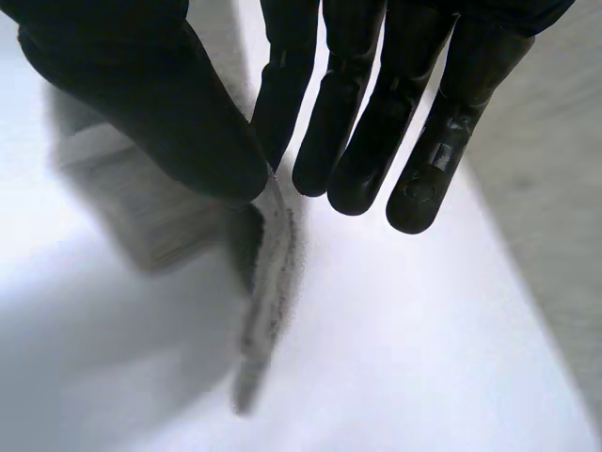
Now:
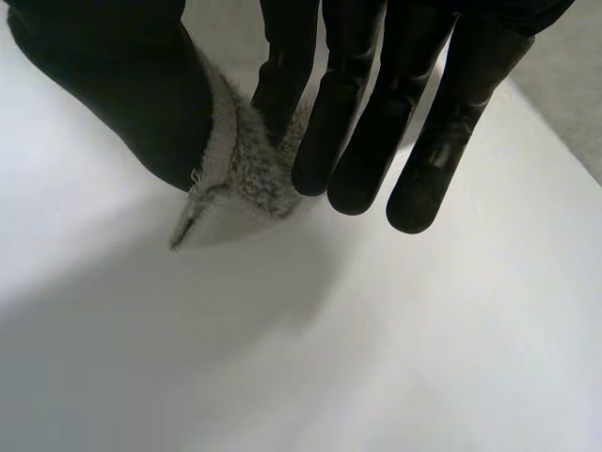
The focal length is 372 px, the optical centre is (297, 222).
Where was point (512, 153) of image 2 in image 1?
[482, 317]
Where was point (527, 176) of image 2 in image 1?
[490, 342]
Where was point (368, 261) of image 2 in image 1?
[320, 408]
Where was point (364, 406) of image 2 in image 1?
out of view
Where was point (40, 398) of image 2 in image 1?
out of view
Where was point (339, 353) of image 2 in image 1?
out of view
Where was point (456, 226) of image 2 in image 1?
[409, 385]
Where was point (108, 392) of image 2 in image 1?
out of view
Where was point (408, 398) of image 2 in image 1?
out of view
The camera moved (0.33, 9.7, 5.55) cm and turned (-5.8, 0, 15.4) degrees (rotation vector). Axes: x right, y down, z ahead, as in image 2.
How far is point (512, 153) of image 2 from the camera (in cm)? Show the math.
Match in image 1: (482, 317)
Lens distortion: small
Without the rotation = (482, 317) rotated by (5.8, 0, -15.4) degrees = (493, 227)
Parallax in y = 227 - 153 = 74 px
Pixels from centre = 227 - 222 = 5 px
Depth = (focal length * move down - pixels from centre * move ahead) / parallax = (372 * 9.7 - 5 * 5.55) / 74 = (3608.4 - 27.75) / 74 = 3580.65 / 74 = 48.4 cm
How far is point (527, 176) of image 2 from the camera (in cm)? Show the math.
Match in image 1: (490, 342)
Lens distortion: small
Without the rotation = (490, 342) rotated by (5.8, 0, -15.4) degrees = (506, 248)
Parallax in y = 248 - 176 = 72 px
Pixels from centre = 248 - 222 = 26 px
Depth = (focal length * move down - pixels from centre * move ahead) / parallax = (372 * 9.7 - 26 * 5.55) / 72 = (3608.4 - 144.3) / 72 = 3464.1 / 72 = 48.1 cm
